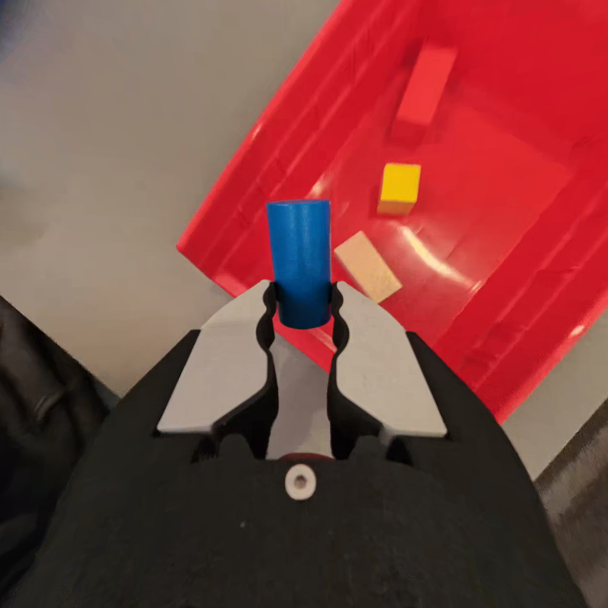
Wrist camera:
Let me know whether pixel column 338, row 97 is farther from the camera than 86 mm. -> yep
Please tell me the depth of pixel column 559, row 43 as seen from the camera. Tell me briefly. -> Somewhere near 177 mm.
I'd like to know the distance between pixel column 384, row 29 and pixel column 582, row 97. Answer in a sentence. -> It's about 157 mm.
